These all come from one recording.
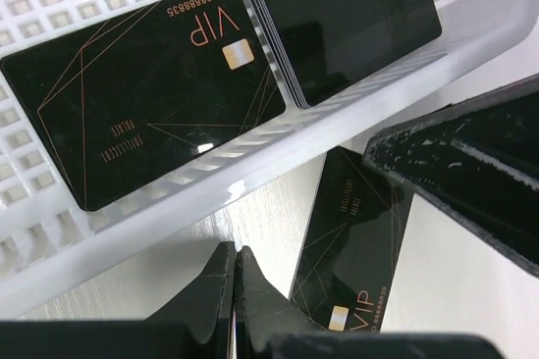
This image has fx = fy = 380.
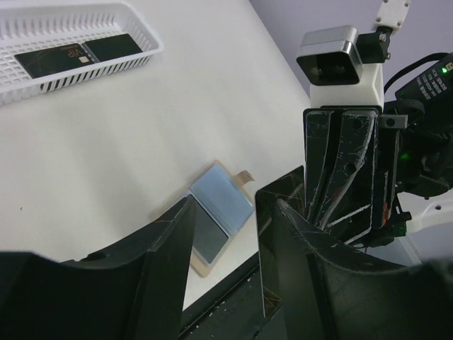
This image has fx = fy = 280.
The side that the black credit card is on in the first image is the left.
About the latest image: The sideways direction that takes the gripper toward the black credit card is left.
